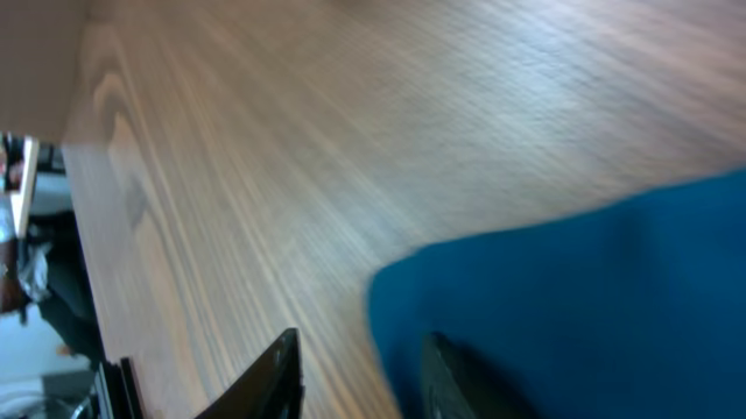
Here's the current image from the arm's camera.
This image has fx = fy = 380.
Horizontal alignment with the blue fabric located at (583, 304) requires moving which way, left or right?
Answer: Right.
